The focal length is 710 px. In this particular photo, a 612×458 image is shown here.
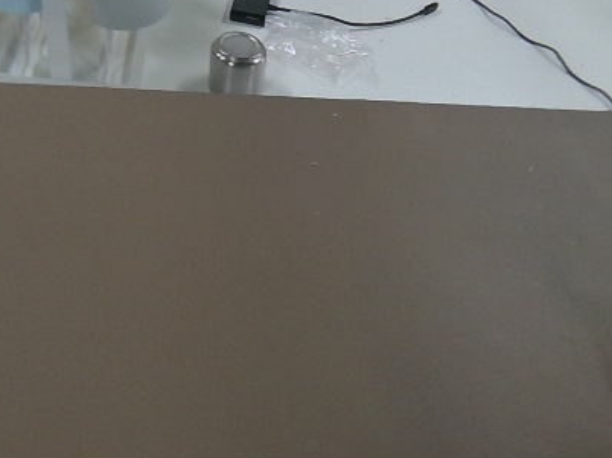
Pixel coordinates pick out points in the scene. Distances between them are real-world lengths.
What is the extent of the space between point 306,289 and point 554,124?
295 mm

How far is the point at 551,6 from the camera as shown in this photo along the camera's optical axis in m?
0.961

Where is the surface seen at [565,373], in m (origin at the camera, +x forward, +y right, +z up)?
(0.442, 0.159, -0.089)

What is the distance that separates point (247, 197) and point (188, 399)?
15.9cm

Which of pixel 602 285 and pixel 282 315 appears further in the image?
pixel 602 285

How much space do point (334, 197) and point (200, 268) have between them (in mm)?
116

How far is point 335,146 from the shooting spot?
1.793ft

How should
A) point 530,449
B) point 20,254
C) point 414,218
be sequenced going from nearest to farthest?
point 530,449 → point 20,254 → point 414,218

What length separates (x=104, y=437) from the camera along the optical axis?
37.1 centimetres

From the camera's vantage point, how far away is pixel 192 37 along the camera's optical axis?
2.595 ft

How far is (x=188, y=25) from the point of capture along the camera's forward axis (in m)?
0.806

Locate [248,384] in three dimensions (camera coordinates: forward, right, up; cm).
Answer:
(40.3, -3.2, -8.7)

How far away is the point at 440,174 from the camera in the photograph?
545 millimetres

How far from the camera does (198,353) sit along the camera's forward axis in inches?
16.20

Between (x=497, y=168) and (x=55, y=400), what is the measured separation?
36.4 centimetres

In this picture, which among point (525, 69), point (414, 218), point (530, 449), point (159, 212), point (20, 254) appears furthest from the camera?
point (525, 69)

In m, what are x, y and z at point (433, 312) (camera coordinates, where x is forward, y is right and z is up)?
(0.457, 0.081, -0.053)

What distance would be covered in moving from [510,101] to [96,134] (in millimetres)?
487

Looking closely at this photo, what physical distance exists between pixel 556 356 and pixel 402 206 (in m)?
0.145

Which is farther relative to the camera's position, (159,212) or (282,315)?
(159,212)

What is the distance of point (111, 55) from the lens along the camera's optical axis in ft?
2.365

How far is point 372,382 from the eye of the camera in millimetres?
417
